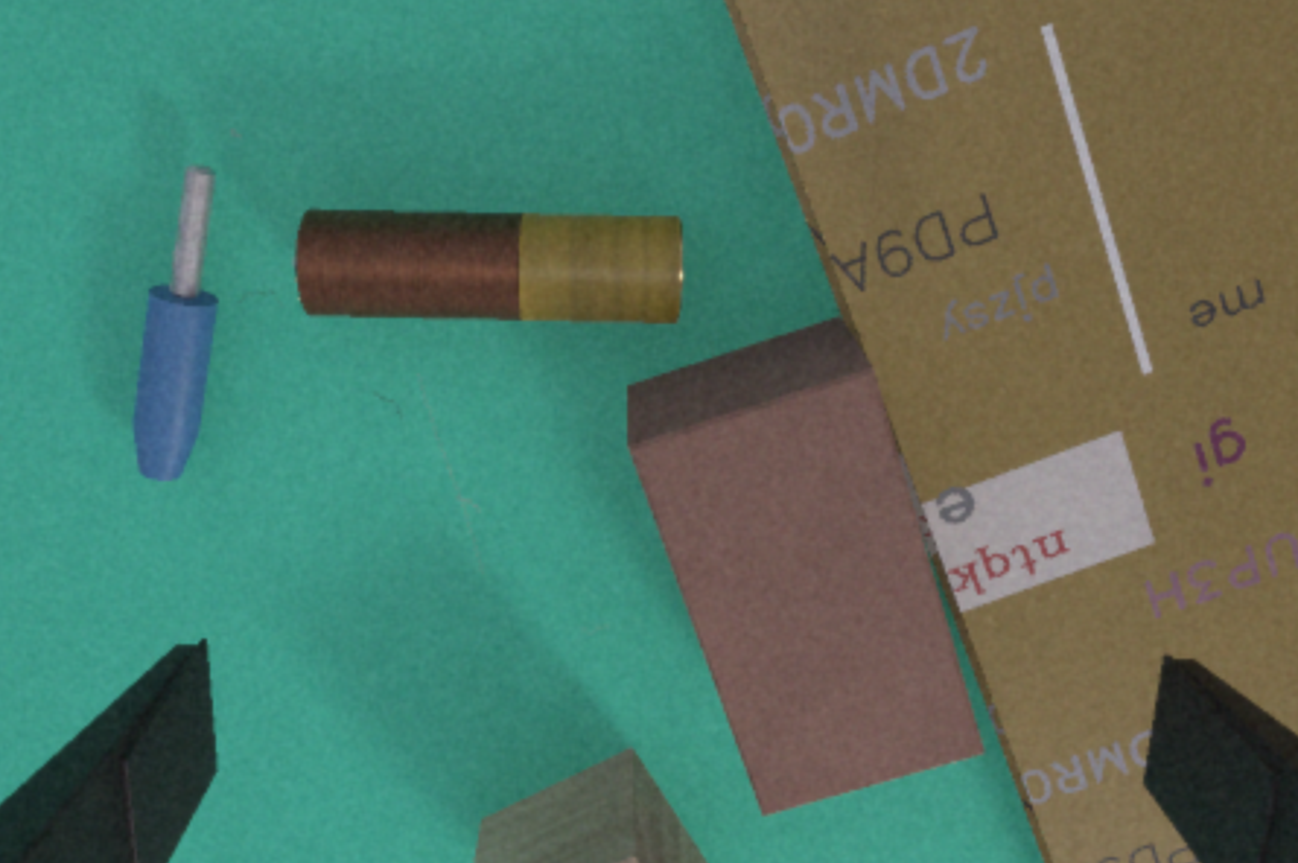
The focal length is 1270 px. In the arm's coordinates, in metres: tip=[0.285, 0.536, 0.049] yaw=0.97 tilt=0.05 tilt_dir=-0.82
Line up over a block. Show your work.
Block: at (803, 564)
Going straight down, the gripper lands at: (668, 528)
Error right in the picture ~ 0.017 m
Error up in the picture ~ 0.007 m (measured parallel to the ground, though from here the point appears below the landing spot)
Picture right, in the arm's axes = (cos(yaw), sin(yaw)) = (cos(0.97), sin(0.97)) = (0.565, 0.825)
Picture up, in the arm's axes = (-sin(yaw), cos(yaw)) = (-0.825, 0.565)
Move = error right * picture right + error up * picture up = 0.017 * (0.565, 0.825) + 0.007 * (-0.825, 0.565) = (0.004, 0.018) m
Goal = tip + move = (0.285, 0.536) + (0.004, 0.018) = (0.289, 0.554) m
Distance to move = sqrt(0.004**2 + 0.018**2) = 0.018 m
Lined up to begin with (within 0.02 m)? 0.018 < 0.02, so yes
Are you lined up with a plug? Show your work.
Plug: at (176, 342)
Going straight down, the gripper lands at: (668, 528)
Error right in the picture ~ -0.068 m
Error up in the picture ~ 0.030 m
Picture right, in the arm's axes = (cos(yaw), sin(yaw)) = (cos(0.97), sin(0.97)) = (0.565, 0.825)
Picture up, in the arm's axes = (-sin(yaw), cos(yaw)) = (-0.825, 0.565)
Move = error right * picture right + error up * picture up = -0.068 * (0.565, 0.825) + 0.030 * (-0.825, 0.565) = (-0.063, -0.039) m
Goal = tip + move = (0.285, 0.536) + (-0.063, -0.039) = (0.222, 0.497) m
Distance to move = sqrt((-0.063)**2 + (-0.039)**2) = 0.074 m
Lined up (within 0.02 m)? 0.074 >= 0.02, so no
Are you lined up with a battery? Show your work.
Battery: at (491, 266)
Going straight down, the gripper lands at: (668, 528)
Error right in the picture ~ -0.024 m
Error up in the picture ~ 0.043 m
Picture right, in the arm's axes = (cos(yaw), sin(yaw)) = (cos(0.97), sin(0.97)) = (0.565, 0.825)
Picture up, in the arm's axes = (-sin(yaw), cos(yaw)) = (-0.825, 0.565)
Move = error right * picture right + error up * picture up = -0.024 * (0.565, 0.825) + 0.043 * (-0.825, 0.565) = (-0.049, 0.004) m
Goal = tip + move = (0.285, 0.536) + (-0.049, 0.004) = (0.236, 0.540) m
Distance to move = sqrt((-0.049)**2 + 0.004**2) = 0.049 m
Lined up (within 0.02 m)? 0.049 >= 0.02, so no
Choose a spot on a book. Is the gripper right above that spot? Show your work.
Book: at (1179, 255)
Going straight down, the gripper lands at: (668, 528)
Error right in the picture ~ 0.061 m
Error up in the picture ~ 0.047 m
Picture right, in the arm's axes = (cos(yaw), sin(yaw)) = (cos(0.97), sin(0.97)) = (0.565, 0.825)
Picture up, in the arm's axes = (-sin(yaw), cos(yaw)) = (-0.825, 0.565)
Move = error right * picture right + error up * picture up = 0.061 * (0.565, 0.825) + 0.047 * (-0.825, 0.565) = (-0.004, 0.077) m
Goal = tip + move = (0.285, 0.536) + (-0.004, 0.077) = (0.281, 0.613) m
Distance to move = sqrt((-0.004)**2 + 0.077**2) = 0.077 m
Lined up (within 0.02 m)? 0.077 >= 0.02, so no
